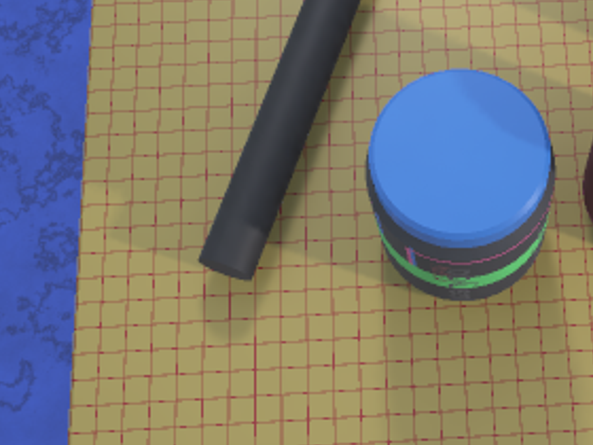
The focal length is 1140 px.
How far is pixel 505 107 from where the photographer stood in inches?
16.64

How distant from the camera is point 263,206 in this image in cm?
50.3

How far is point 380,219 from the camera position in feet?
1.44

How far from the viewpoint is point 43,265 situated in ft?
4.89

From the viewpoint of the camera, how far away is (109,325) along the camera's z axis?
52.1 cm
